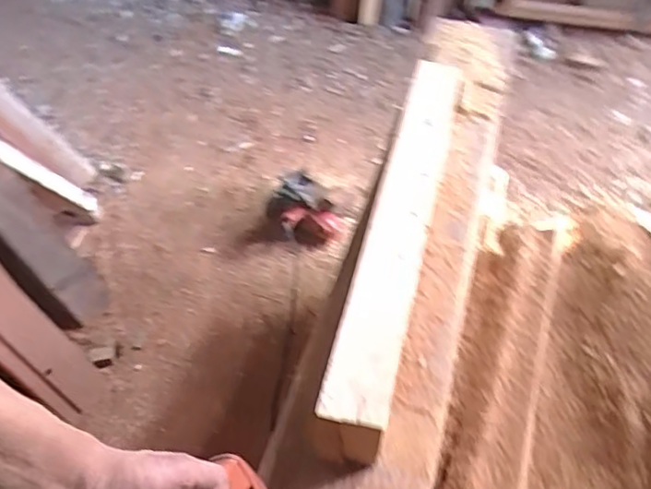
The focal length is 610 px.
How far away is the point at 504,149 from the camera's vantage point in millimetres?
2170

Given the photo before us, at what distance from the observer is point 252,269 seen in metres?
1.839

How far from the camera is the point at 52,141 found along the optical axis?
1.847 metres

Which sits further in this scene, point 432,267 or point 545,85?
point 545,85

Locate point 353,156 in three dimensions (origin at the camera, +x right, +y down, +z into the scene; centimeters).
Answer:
(10.2, -31.9, 222.4)

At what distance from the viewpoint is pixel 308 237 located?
1911 millimetres

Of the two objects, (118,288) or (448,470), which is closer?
(448,470)

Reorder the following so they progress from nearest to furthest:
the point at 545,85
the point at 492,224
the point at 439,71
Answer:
the point at 439,71, the point at 492,224, the point at 545,85

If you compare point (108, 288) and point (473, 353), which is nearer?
point (473, 353)

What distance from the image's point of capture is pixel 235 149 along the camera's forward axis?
2260mm

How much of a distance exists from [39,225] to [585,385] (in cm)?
130.5

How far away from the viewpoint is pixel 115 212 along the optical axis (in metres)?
2.013

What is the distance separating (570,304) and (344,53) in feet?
5.969

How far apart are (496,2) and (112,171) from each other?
172.3 centimetres

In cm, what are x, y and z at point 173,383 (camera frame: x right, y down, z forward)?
(-40.1, 36.7, 162.5)

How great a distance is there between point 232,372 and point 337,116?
1.127 meters

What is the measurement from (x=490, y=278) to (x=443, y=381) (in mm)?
432

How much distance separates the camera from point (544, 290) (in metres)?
1.095

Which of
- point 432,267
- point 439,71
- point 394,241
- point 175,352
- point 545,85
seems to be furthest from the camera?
point 545,85

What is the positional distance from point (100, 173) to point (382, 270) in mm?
1580

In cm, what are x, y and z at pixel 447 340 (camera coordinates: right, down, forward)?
(17.4, 13.7, 87.7)

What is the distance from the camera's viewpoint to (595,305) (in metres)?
1.064

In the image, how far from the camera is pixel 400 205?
90.8 centimetres
